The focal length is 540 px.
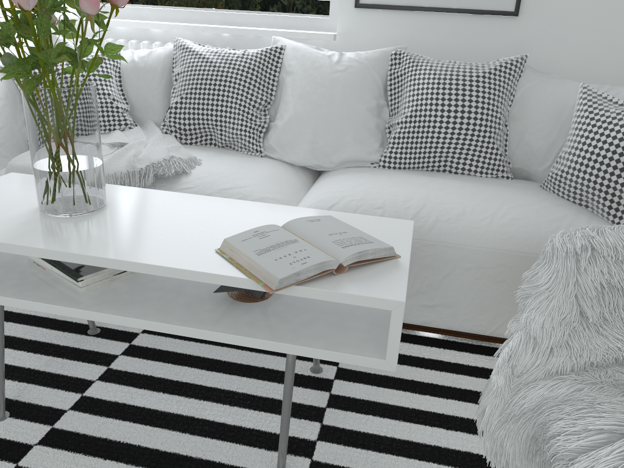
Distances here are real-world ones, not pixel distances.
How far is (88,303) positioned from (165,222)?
259 mm

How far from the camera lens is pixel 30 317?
1.83m

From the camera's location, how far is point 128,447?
132cm

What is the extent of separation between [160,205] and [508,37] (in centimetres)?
179

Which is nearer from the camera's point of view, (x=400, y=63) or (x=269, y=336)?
(x=269, y=336)

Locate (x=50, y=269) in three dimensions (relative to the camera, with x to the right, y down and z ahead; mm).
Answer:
(-643, 88, 1328)

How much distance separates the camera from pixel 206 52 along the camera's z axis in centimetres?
230

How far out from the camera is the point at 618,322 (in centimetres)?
92

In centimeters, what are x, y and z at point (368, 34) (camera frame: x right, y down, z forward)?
(27, -93, 252)

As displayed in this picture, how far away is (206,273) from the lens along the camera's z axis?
109cm

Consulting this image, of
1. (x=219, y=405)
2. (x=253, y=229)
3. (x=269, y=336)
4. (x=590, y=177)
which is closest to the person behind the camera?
(x=269, y=336)

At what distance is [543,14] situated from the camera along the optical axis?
2.34m

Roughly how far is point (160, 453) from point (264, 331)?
449 millimetres

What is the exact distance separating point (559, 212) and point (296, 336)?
1.07m

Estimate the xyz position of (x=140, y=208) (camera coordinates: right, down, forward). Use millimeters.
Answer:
(-447, -67, 1408)

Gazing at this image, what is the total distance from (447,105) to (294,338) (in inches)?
49.5

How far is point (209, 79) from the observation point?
224 centimetres

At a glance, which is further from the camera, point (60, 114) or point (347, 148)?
point (347, 148)

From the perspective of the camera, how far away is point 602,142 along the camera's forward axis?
1.72 metres

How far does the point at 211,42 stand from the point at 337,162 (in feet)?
3.45

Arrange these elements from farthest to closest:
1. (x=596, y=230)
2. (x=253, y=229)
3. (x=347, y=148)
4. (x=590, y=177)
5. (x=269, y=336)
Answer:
(x=347, y=148)
(x=590, y=177)
(x=253, y=229)
(x=269, y=336)
(x=596, y=230)

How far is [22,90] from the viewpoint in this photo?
1224 millimetres

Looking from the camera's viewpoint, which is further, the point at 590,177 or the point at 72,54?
the point at 590,177
